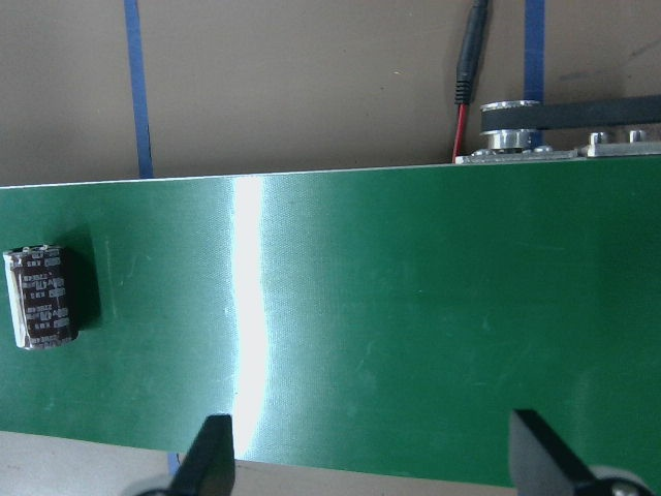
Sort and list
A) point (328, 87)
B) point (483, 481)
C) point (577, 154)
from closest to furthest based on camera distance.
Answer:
point (577, 154)
point (483, 481)
point (328, 87)

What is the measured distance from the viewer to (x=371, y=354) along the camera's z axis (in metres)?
0.234

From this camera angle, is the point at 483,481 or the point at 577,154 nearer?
the point at 577,154

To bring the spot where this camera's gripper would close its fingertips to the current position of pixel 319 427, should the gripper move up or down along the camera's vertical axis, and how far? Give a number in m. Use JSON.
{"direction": "down", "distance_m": 0.033}

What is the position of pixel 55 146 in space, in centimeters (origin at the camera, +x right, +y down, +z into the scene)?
(-19.8, -6.9, 33.4)

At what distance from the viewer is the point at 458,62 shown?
262 millimetres

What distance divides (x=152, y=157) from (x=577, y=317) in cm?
27.0

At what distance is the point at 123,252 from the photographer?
0.259 m

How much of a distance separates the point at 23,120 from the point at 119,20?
0.102m

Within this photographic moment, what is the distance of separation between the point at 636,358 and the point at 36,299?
29.4 centimetres

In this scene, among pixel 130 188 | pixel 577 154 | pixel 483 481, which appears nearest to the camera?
pixel 577 154

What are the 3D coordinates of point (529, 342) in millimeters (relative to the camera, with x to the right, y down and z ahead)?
(86, 44, 214)

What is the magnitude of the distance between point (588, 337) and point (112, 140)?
30.9 cm

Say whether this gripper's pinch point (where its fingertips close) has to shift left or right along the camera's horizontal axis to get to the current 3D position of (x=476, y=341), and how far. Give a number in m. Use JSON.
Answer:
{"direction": "right", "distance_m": 0.054}

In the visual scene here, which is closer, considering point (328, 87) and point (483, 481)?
point (483, 481)

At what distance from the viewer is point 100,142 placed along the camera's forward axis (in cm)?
32.7

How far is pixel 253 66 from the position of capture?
294 millimetres

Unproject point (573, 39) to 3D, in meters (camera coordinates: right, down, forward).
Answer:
(0.125, -0.108, 0.251)

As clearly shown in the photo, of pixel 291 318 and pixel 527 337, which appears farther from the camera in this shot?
pixel 291 318

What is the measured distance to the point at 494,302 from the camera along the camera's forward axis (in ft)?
0.707

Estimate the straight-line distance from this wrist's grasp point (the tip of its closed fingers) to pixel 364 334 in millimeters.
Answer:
75

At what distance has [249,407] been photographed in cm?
25.3

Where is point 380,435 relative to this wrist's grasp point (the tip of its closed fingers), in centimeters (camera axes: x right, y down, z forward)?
(1.1, 3.5, 7.7)

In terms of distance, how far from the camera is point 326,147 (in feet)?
0.953

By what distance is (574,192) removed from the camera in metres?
0.200

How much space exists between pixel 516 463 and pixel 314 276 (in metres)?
0.124

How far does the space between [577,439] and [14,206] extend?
0.317m
